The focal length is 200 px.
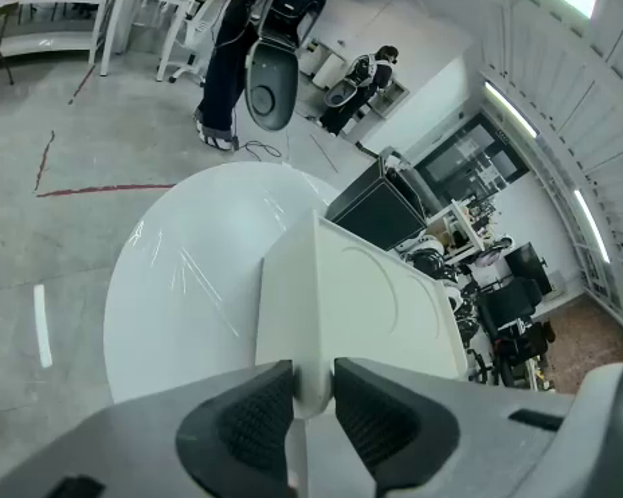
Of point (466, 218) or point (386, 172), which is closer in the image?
point (386, 172)

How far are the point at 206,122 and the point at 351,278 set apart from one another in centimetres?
155.7

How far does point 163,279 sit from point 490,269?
5727mm

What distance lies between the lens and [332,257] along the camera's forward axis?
14.4cm

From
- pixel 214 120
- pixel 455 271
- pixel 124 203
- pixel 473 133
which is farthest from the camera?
pixel 473 133

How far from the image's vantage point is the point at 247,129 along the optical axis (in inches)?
63.75

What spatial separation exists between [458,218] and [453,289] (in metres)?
0.75

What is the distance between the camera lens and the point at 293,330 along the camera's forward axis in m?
0.12

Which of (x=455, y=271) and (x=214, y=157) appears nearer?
(x=214, y=157)

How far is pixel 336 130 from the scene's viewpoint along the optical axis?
2.89 metres

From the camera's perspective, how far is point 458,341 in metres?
0.18

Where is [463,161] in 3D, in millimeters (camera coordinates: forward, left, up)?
(4213, -3784, 2225)

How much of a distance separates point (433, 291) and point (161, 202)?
11.64 inches

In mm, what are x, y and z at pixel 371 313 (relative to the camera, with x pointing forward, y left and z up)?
(140, -44, -47)

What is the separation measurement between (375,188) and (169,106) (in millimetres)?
1806

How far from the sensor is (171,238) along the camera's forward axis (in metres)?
0.16

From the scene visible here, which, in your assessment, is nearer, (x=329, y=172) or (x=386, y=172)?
(x=386, y=172)

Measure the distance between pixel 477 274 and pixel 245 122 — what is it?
5458 mm

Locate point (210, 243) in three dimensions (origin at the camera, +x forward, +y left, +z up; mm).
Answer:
(180, 96, 6)

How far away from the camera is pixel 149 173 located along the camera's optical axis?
2.899ft

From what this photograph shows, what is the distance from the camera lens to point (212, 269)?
0.561 feet

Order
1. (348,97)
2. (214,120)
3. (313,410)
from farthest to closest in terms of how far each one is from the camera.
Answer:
(348,97)
(214,120)
(313,410)

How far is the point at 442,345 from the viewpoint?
17.2 cm
